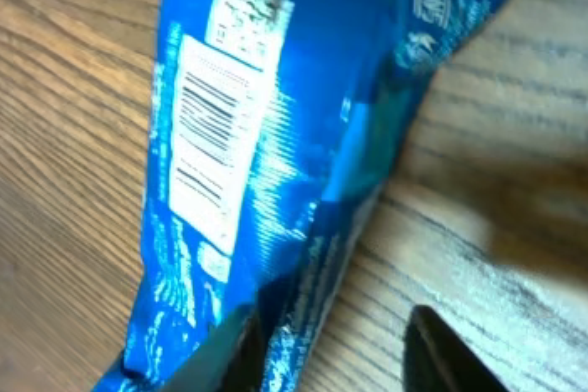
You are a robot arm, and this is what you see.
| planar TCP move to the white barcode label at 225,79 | left by 2.0 centimeters, then up by 3.7 centimeters |
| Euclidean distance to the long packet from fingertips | 5.8 centimeters |
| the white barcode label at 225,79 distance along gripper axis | 2.8 centimeters |
